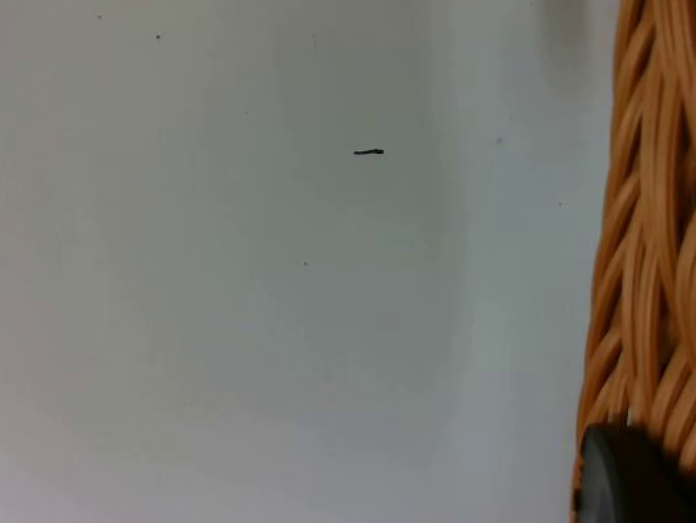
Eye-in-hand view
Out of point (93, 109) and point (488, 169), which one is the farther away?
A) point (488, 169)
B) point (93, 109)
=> A) point (488, 169)
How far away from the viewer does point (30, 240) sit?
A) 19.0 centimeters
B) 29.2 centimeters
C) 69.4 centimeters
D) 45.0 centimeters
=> B) 29.2 centimeters
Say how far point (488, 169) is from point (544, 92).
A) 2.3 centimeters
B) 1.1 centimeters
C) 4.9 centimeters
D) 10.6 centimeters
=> C) 4.9 centimeters
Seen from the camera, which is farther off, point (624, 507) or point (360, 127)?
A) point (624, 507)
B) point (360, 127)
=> B) point (360, 127)
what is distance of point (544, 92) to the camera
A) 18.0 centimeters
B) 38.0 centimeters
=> B) 38.0 centimeters
